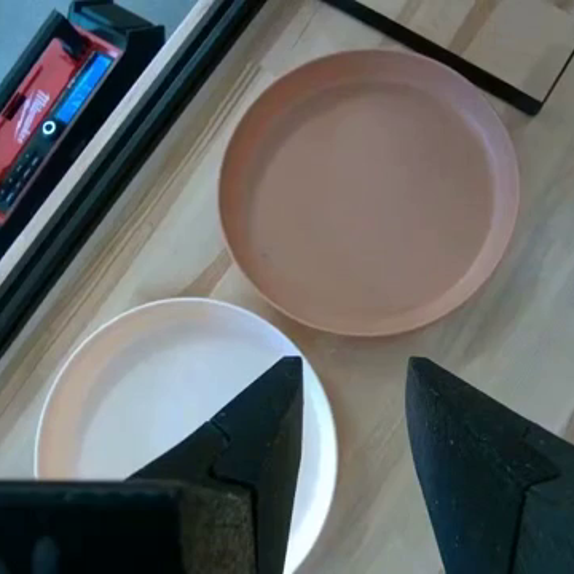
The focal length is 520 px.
Estimate the left/right move needed to align the gripper with the white plate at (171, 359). Answer in cm. Format: JSON Count left as positive. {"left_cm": 10.4}
What is the depth gap between the gripper fingertips and the white plate, along the approach direction only (cm)? Format: JSON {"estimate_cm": 20.5}
